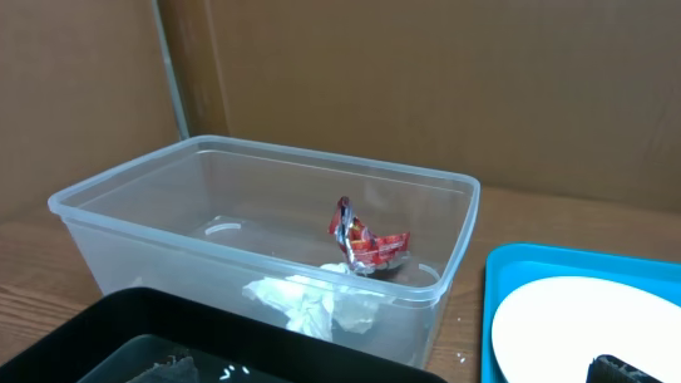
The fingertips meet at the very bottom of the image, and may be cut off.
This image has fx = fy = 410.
Verify: TCP axis passes within 5 centimeters of the red wrapper @ (x=374, y=253). Answer in JSON.
Answer: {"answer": false}
How far forward along the approach axis does the red wrapper @ (x=374, y=253) sit relative to the gripper's fingertips? I need it in cm. Round it. Answer in JSON.
Answer: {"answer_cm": 23}
